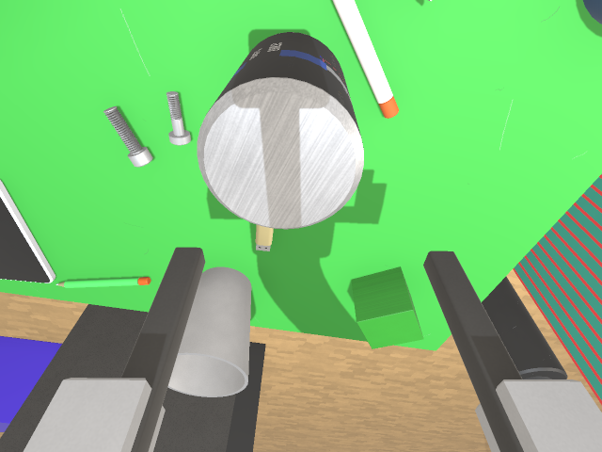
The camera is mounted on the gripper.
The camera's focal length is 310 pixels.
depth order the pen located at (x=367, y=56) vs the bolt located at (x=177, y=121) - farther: The bolt
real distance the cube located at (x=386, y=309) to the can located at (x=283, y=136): 0.229 m
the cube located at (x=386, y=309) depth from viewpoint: 0.303 m
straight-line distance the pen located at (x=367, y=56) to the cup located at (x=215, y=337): 0.242 m
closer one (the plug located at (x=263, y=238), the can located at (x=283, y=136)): The can
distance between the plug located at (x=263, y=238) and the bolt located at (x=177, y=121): 0.127 m
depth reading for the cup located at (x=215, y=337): 0.269 m
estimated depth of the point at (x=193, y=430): 1.183 m
